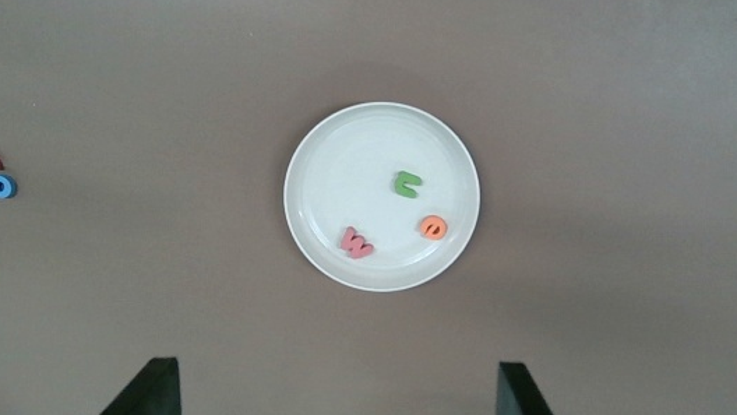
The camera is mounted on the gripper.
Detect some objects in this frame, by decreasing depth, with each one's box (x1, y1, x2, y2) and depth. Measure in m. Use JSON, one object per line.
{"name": "red letter", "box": [341, 226, 374, 259], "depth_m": 0.576}
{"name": "white plate", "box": [283, 102, 480, 292], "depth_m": 0.561}

